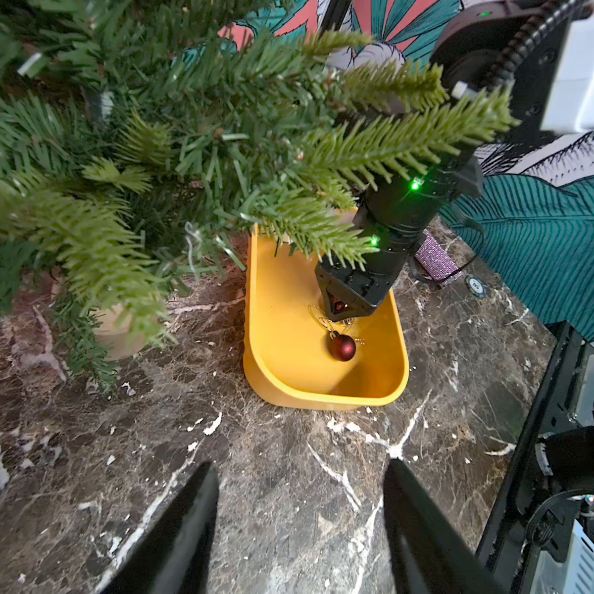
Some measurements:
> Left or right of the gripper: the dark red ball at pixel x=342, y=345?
right
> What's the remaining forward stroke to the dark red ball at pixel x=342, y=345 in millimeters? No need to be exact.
232 millimetres
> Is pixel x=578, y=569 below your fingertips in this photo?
yes
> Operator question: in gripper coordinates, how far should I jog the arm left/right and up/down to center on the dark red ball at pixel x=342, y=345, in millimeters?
47 millimetres right, then 125 millimetres down
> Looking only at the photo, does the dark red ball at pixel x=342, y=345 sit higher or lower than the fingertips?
higher
